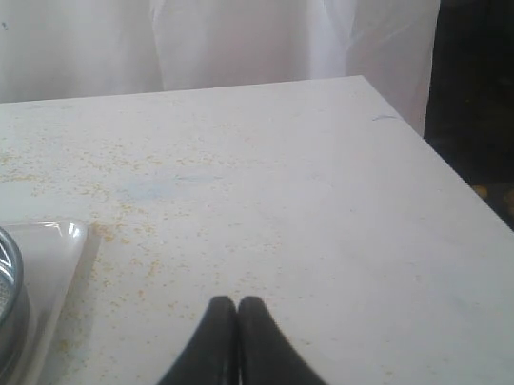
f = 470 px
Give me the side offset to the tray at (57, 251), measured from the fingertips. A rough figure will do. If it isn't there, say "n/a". left: 14 cm
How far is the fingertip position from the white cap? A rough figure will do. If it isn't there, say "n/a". n/a
